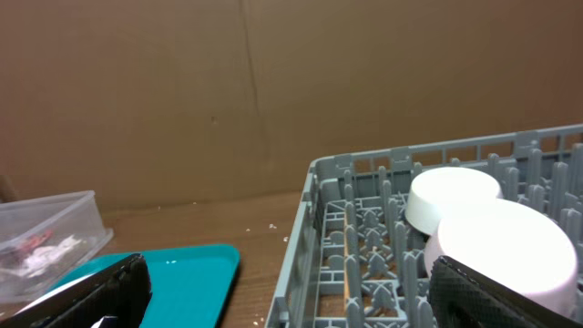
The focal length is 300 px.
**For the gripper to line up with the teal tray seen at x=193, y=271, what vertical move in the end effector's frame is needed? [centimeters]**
Viewed through the wrist-mounted camera, the teal tray is displaced vertically from the gripper's boresight by 27 centimeters down.

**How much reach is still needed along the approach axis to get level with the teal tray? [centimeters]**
The fingertips would come level with the teal tray after a forward move of 27 centimeters.

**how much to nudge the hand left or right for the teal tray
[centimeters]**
The sideways correction needed to align the end effector with the teal tray is 15 centimeters to the left.

